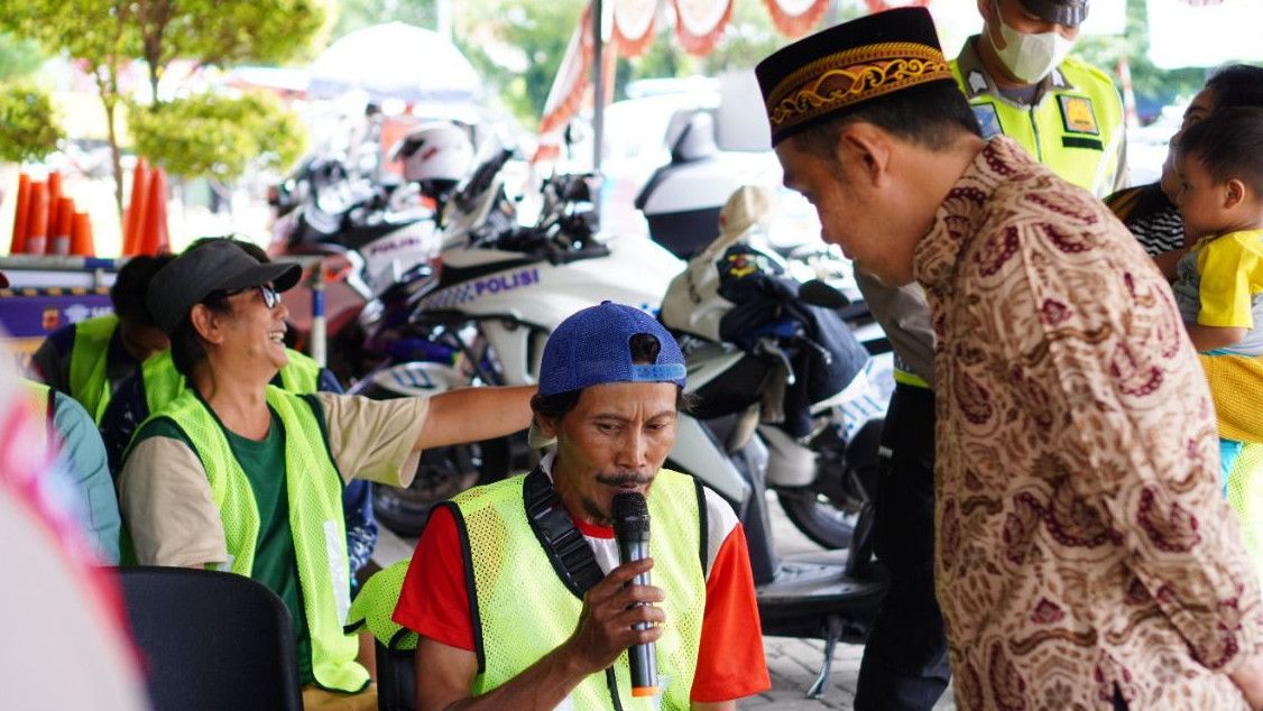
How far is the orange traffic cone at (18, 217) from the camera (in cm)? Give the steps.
Opposite edges: (25, 172), (16, 253)
Real size ≈ 39.3 cm
Apparent size = sqrt((25 - 16)^2 + (253 - 172)^2) = 81 px
Focal length ≈ 1420 px
Depth = focal length * real size / apparent size = 1420 * 39.3 / 81 = 689.0 cm
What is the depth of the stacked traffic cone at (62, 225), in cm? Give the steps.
Opposite edges: (64, 196), (58, 254)
Real size ≈ 28.4 cm
Apparent size = sqrt((64 - 58)^2 + (254 - 196)^2) = 58 px
Depth = focal length * real size / apparent size = 1420 * 28.4 / 58 = 695.3 cm
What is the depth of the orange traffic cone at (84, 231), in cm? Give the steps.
Opposite edges: (83, 211), (83, 257)
Real size ≈ 22.2 cm
Apparent size = 257 - 211 = 46 px
Depth = focal length * real size / apparent size = 1420 * 22.2 / 46 = 685.3 cm
